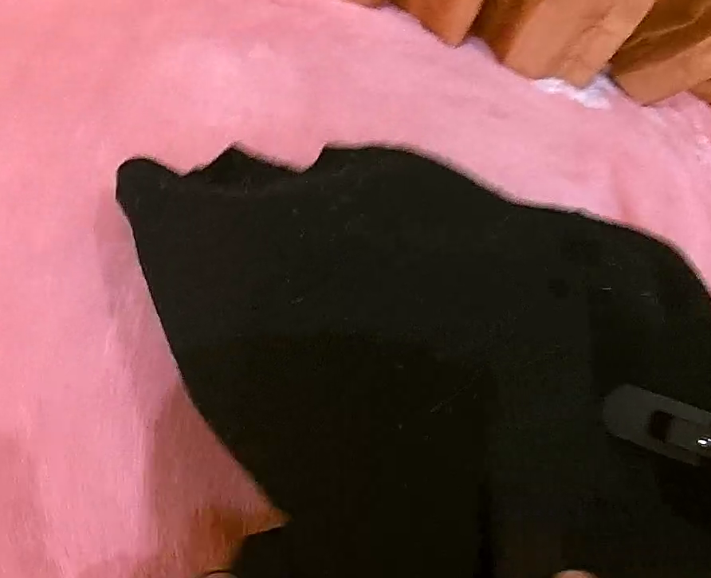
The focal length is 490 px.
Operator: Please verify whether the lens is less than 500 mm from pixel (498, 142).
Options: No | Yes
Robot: Yes
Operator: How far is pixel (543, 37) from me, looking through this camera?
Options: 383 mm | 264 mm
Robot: 383 mm
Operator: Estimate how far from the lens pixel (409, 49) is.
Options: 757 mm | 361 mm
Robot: 361 mm
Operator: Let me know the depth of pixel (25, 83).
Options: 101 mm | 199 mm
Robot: 199 mm
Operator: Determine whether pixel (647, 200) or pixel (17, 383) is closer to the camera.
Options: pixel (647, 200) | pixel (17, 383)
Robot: pixel (17, 383)
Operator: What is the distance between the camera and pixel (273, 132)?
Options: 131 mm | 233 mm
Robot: 233 mm
